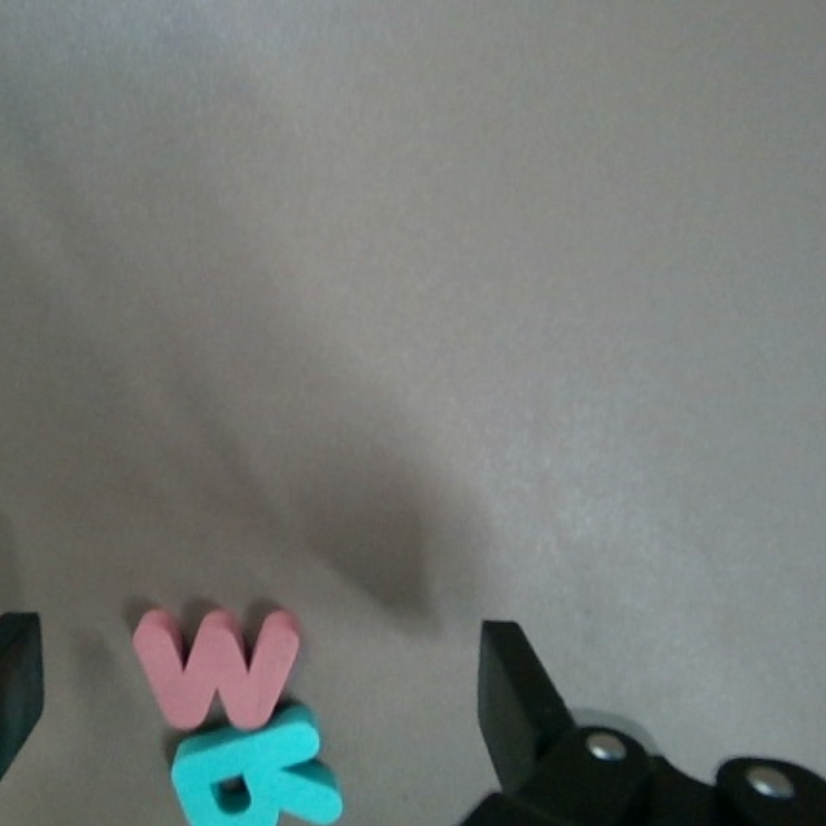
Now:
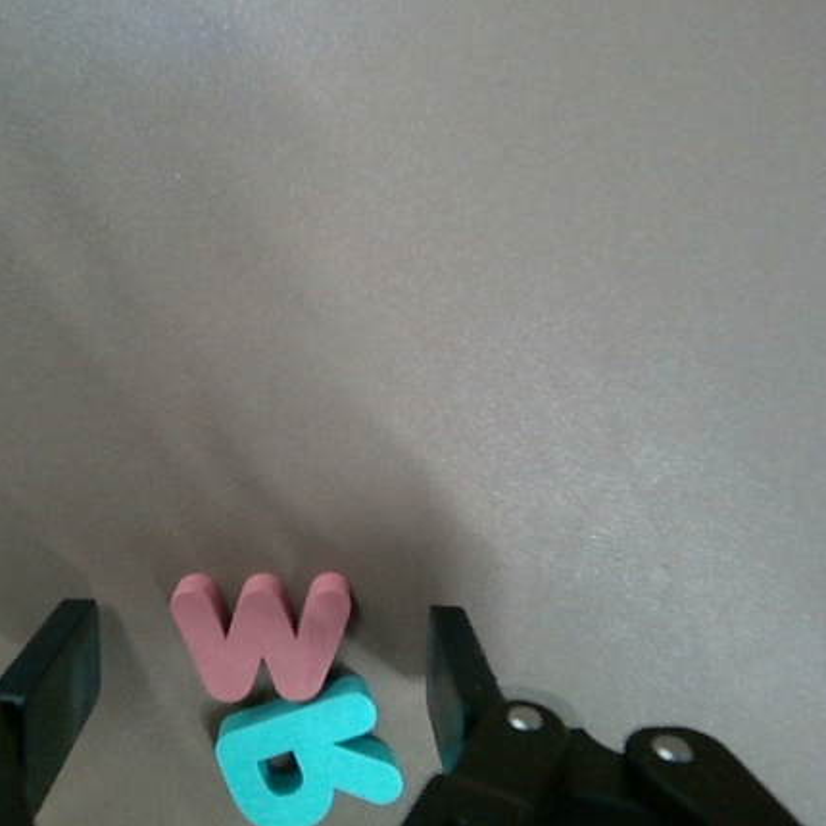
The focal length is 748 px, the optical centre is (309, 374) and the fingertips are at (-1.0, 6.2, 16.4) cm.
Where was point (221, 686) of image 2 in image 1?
[178, 714]
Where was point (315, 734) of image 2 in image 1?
[264, 759]
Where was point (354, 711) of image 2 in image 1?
[299, 739]
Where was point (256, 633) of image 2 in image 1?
[212, 667]
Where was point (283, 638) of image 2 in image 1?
[236, 673]
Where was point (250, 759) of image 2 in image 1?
[203, 781]
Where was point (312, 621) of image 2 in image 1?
[263, 657]
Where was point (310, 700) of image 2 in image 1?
[259, 728]
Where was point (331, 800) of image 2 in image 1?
[276, 820]
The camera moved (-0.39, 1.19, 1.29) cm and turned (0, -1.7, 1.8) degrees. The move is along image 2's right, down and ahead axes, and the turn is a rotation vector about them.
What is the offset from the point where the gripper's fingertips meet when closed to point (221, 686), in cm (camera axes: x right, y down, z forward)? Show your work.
Match in image 1: (178, 714)
Lens distortion: small
Corrected for the turn = (178, 714) rotated by (0, 1.7, -1.8) degrees = (211, 716)
Shift in y = 716 − 686 = 30 px
Pixels from centre = 716 − 374 = 342 px
Depth = (focal length × move down − pixels from centre × move ahead) ÷ shift = (748 × 1.19 − 342 × 1.29) ÷ 30 = (890.12 − 441.18) ÷ 30 = 448.94 ÷ 30 = 15.0 cm
Right of the camera = (x − centre x) × depth ÷ focal length = (221 − 309) × 15.0 ÷ 748 = -1.8 cm
Down from the camera = (y − centre y) × depth ÷ focal length = (686 − 374) × 15.0 ÷ 748 = 6.3 cm
From the fingertips = (right, down, depth) − fingertips = (-1.8, 6.3, 15.0) − (-1.0, 6.2, 16.4) = (-0.8, 0.1, -1.4) cm
Between the fingers? yes
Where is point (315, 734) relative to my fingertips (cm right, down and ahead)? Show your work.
Match in image 1: (264, 759)
Lens distortion: small
Corrected for the turn = (264, 759) rotated by (0, 1.7, -1.8) degrees = (298, 759)
Shift in y = 759 − 734 = 25 px
Pixels from centre = 759 − 374 = 385 px
Depth = (focal length × move down − pixels from centre × move ahead) ÷ shift = (748 × 1.19 − 385 × 1.29) ÷ 25 = (890.12 − 496.65) ÷ 25 = 393.47 ÷ 25 = 15.7 cm
Right of the camera = (x − centre x) × depth ÷ focal length = (315 − 309) × 15.7 ÷ 748 = 0.1 cm
Down from the camera = (y − centre y) × depth ÷ focal length = (734 − 374) × 15.7 ÷ 748 = 7.6 cm
From the fingertips = (right, down, depth) − fingertips = (0.1, 7.6, 15.7) − (-1.0, 6.2, 16.4) = (1.1, 1.4, -0.7) cm
Between the fingers? maybe
